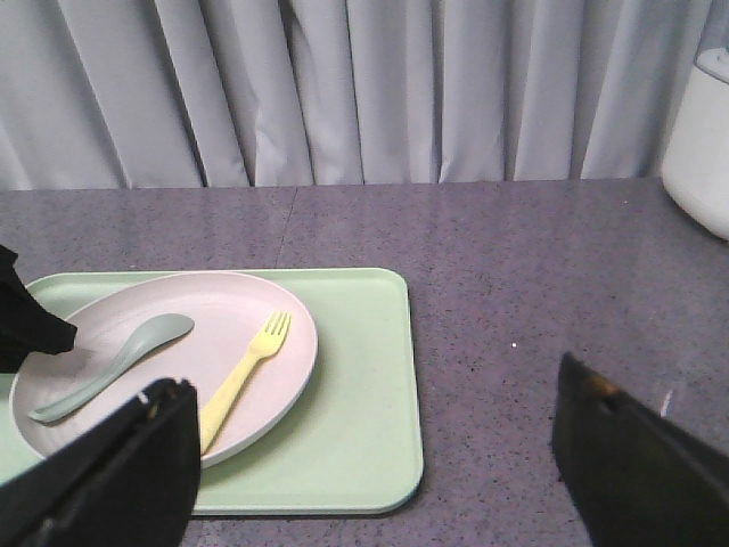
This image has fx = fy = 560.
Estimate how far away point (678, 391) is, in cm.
43.2
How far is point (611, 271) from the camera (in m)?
0.57
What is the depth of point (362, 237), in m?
0.65
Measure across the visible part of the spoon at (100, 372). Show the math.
Actual size: about 13.7 cm
Edges: (34, 418), (182, 316)
Size in the image = sqrt((182 - 34)^2 + (418 - 316)^2) = 180 px
